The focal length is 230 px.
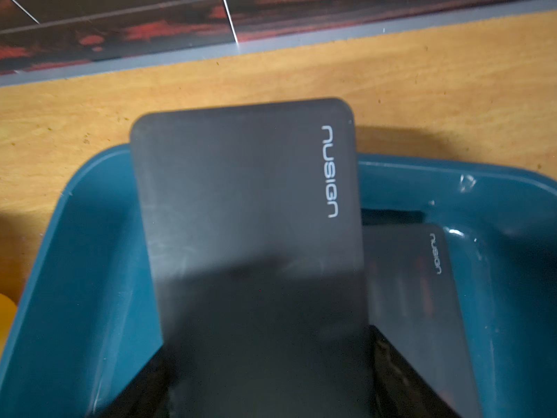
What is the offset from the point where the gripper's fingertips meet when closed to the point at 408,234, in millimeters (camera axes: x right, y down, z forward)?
(96, -32, 85)

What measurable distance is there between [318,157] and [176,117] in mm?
46

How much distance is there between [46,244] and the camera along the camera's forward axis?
6.01 inches

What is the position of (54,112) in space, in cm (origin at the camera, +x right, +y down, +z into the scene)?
(-29.0, -11.6, 28.6)

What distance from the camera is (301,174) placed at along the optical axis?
0.074m

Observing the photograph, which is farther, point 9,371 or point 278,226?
point 9,371

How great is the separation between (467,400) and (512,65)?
293 mm

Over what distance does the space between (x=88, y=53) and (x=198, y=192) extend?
14.92 inches

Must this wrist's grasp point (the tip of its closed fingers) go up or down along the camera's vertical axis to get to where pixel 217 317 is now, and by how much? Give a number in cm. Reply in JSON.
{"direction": "up", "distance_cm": 2.0}

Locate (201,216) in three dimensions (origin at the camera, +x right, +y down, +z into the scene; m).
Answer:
(-0.024, 0.002, 0.071)

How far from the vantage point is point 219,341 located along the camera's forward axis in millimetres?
69

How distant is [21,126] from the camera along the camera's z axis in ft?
0.935

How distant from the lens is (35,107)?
0.292 m

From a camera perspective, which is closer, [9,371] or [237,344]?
[237,344]

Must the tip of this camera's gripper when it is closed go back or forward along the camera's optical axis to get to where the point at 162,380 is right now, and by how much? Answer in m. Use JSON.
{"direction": "back", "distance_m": 0.022}

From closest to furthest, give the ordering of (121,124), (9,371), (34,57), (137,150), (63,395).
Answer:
(137,150) < (9,371) < (63,395) < (121,124) < (34,57)

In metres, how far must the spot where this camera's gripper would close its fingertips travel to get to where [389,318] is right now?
0.106

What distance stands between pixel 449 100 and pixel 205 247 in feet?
0.928

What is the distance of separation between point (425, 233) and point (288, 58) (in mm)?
231

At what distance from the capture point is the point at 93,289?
0.186 metres

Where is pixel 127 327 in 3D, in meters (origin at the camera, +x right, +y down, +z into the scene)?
(-0.133, 0.096, 0.198)

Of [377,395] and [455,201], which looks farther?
[455,201]

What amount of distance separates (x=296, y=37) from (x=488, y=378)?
1.152 feet

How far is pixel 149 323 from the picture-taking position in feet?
0.650

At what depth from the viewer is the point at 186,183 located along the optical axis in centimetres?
7.1

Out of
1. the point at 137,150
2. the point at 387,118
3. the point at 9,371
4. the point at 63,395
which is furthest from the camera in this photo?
the point at 387,118

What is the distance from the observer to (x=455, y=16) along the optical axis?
275 mm
